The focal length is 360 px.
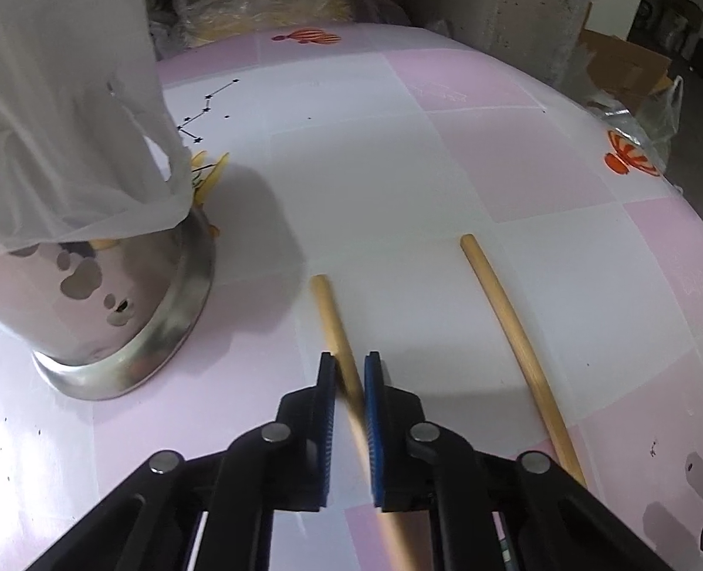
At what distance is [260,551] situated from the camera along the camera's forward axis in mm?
48

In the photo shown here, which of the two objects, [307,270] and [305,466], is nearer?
[305,466]

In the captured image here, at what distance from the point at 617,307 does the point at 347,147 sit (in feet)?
0.556

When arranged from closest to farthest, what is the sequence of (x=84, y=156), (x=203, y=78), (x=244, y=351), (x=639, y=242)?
(x=84, y=156) → (x=244, y=351) → (x=639, y=242) → (x=203, y=78)

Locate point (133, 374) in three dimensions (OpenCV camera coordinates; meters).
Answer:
(-0.089, 0.037, 0.125)

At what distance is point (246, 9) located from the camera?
275mm

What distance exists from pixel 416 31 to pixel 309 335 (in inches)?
12.51

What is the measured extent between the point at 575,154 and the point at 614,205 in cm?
4.6

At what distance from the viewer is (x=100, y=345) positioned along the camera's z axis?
11.4 cm

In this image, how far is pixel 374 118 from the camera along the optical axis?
0.208 meters

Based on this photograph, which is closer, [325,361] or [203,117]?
[325,361]

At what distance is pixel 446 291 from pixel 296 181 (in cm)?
9.5

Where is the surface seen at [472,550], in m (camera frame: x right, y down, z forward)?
(0.020, 0.044, 0.045)

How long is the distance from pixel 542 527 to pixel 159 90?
17.2 cm

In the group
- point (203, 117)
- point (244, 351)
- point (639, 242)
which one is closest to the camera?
point (244, 351)

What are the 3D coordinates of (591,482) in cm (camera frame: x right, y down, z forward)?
(9.7, 8.1, 10.6)

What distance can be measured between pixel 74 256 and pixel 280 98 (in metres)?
0.186

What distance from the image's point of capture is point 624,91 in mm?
595

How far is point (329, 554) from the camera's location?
0.099 m

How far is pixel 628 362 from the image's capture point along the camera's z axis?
13.0 cm

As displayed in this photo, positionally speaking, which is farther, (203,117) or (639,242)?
(203,117)

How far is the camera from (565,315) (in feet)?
0.468

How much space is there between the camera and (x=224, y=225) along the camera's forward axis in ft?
0.549
